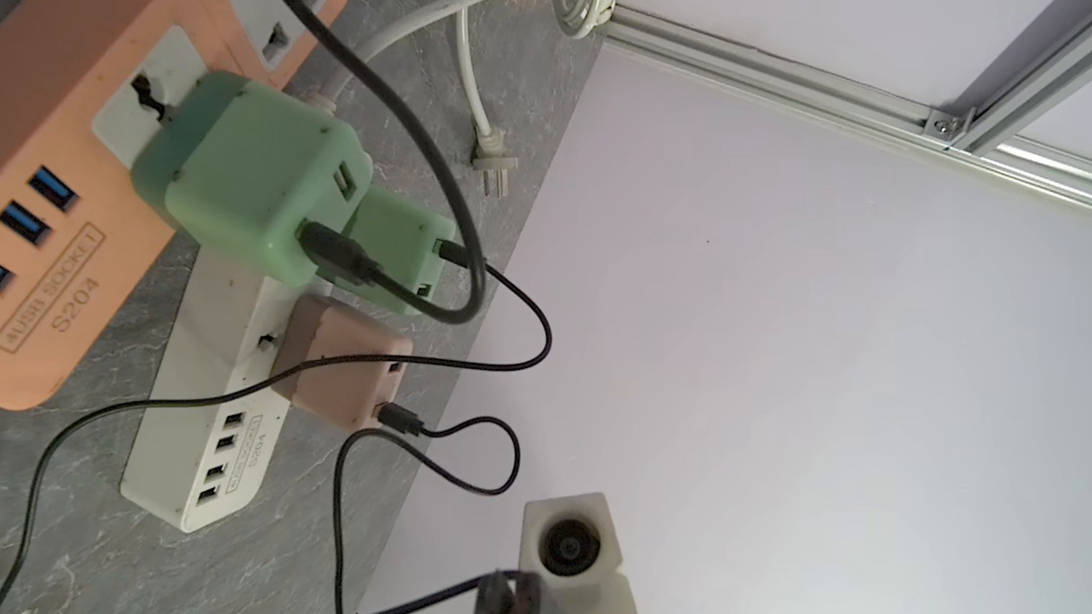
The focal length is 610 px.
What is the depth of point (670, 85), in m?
0.713
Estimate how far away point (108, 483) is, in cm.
23.7
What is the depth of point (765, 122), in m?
0.693
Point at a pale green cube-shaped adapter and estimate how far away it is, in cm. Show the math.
Location: (253, 166)
Opposite edges: (211, 245), (297, 100)
Size in the image = sqrt((297 - 211)^2 + (245 - 100)^2) = 169 px
True size ≈ 4.2 cm
Distance from the camera = focal length * true size / size in the image = 610 * 4.2 / 169 = 15.2 cm
